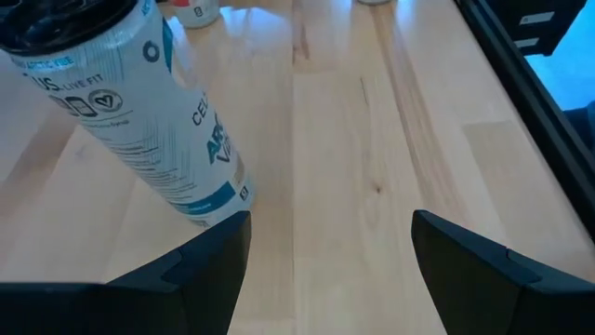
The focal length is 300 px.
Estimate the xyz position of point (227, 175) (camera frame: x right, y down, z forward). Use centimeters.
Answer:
(-4.6, 0.3, 19.2)

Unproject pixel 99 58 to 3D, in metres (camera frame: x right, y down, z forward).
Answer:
(-0.072, -0.040, 0.107)

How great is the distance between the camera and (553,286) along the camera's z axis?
2.23 inches

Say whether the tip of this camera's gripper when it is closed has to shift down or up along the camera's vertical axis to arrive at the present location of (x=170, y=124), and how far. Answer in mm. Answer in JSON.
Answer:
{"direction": "up", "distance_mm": 41}

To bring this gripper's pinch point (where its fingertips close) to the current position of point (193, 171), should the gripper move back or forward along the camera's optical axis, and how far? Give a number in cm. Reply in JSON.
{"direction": "forward", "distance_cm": 5.8}

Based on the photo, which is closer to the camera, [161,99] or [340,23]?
[161,99]

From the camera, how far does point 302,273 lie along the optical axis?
7.94 inches

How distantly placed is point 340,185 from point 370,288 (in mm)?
78

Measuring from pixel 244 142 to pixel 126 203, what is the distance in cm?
11.1

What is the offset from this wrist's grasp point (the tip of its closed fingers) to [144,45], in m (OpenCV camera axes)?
(-0.070, -0.068, 0.006)

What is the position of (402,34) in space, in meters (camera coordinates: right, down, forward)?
(0.111, -0.148, 0.326)

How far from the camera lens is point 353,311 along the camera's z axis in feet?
0.606

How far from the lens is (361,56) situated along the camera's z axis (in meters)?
0.316

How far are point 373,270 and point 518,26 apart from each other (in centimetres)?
51.5

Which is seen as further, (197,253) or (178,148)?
(178,148)

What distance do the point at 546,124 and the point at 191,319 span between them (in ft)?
0.926

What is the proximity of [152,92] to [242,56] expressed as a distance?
0.783 ft

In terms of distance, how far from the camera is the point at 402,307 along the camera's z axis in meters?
0.182

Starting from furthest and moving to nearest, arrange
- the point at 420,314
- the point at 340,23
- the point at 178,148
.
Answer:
the point at 340,23 → the point at 420,314 → the point at 178,148

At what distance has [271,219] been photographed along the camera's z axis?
22.7 cm

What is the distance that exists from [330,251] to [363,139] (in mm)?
101

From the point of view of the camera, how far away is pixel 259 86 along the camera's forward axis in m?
0.312

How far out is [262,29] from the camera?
1.212ft

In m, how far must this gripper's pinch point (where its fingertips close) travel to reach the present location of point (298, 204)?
0.122

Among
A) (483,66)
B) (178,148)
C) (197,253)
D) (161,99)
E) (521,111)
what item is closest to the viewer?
(197,253)

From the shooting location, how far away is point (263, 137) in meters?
0.272
